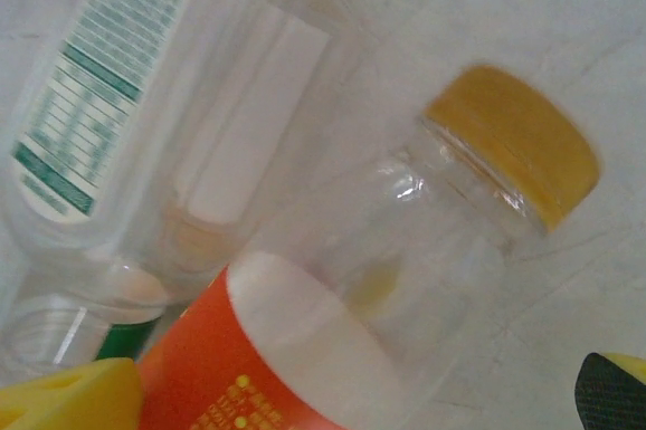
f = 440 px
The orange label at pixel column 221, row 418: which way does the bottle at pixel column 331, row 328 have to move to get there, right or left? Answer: Left.
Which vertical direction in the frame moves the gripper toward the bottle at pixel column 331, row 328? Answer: Up.
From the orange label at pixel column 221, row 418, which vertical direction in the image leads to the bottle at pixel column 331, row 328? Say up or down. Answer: Up.
